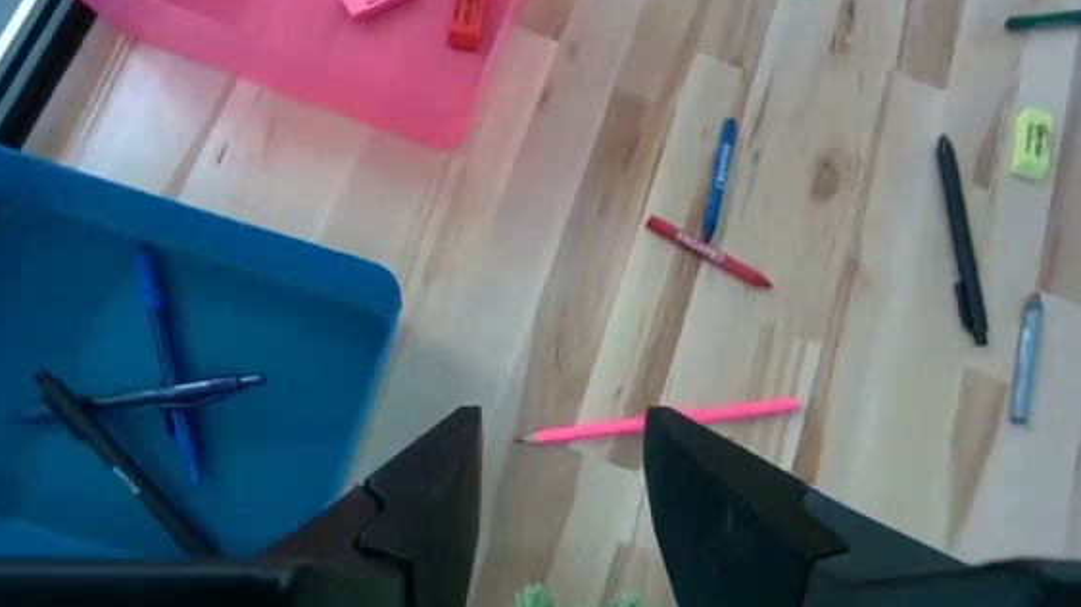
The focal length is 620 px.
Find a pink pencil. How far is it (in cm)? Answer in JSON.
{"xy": [753, 410], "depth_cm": 37.2}
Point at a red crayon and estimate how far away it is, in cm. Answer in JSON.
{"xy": [745, 273], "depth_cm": 38.8}
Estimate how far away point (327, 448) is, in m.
0.347
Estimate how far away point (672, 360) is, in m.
0.377
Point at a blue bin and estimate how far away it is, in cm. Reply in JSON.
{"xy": [24, 231], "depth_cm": 35.1}
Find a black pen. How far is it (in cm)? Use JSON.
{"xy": [970, 308], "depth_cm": 39.8}
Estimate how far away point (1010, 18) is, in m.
0.450
